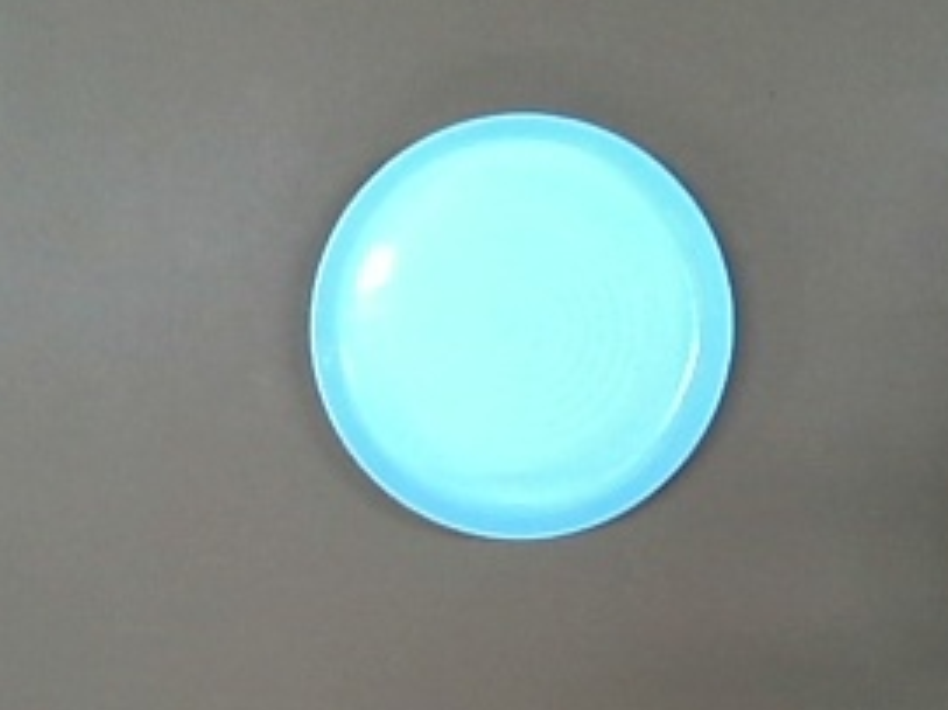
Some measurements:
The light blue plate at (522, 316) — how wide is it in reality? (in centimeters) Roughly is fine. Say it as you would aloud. nineteen centimetres
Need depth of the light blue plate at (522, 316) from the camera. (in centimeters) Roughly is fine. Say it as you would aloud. sixty-one centimetres
